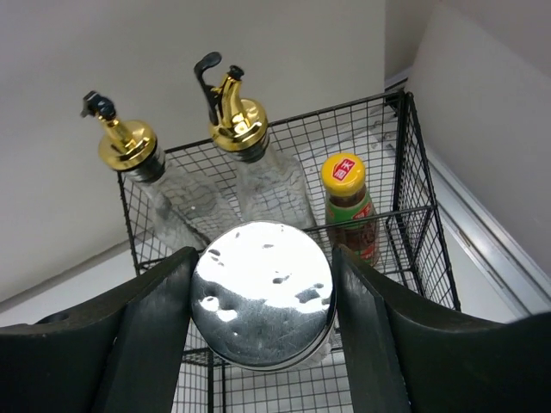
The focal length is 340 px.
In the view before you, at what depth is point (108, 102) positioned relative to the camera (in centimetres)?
17.4

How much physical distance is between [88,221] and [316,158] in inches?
14.28

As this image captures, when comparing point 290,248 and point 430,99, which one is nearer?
point 290,248

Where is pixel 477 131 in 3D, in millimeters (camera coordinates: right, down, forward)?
(262, -102, 441)

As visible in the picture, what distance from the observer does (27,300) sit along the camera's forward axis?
1.803 ft

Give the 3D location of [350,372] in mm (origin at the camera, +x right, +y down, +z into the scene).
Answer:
(25, 56, 117)

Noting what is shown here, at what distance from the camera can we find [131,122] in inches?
8.01

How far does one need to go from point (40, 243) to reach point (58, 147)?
0.611ft

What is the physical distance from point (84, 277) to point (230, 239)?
50.6 centimetres

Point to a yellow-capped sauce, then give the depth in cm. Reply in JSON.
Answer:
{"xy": [349, 206], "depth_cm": 27.0}

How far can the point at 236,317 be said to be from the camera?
124 mm

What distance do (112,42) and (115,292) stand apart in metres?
0.33

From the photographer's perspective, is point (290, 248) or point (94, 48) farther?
point (94, 48)

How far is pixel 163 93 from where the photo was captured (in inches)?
15.65

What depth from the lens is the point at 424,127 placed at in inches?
21.22

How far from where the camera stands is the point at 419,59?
0.51m

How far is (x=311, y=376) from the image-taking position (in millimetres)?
392

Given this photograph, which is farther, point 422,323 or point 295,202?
point 295,202
